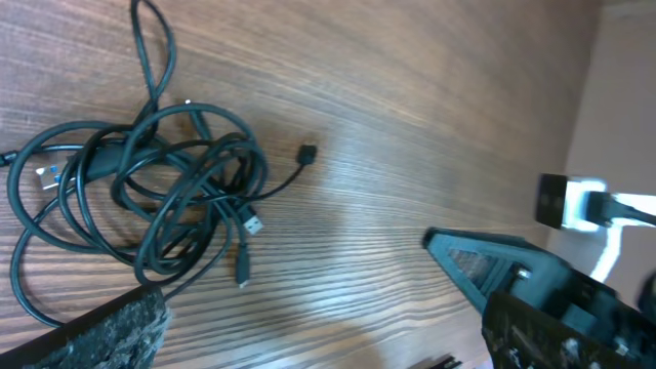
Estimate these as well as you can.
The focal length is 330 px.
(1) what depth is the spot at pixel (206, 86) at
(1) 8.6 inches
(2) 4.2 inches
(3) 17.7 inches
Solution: (1) 8.6 inches
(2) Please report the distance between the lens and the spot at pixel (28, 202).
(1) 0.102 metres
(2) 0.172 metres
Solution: (2) 0.172 metres
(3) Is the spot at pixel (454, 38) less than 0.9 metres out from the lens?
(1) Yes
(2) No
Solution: (1) Yes
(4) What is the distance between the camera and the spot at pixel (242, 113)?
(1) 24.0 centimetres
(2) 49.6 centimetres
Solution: (1) 24.0 centimetres
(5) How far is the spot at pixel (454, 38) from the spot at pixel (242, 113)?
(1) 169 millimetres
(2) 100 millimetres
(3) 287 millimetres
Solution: (3) 287 millimetres
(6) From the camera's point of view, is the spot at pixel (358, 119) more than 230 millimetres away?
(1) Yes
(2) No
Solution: (1) Yes
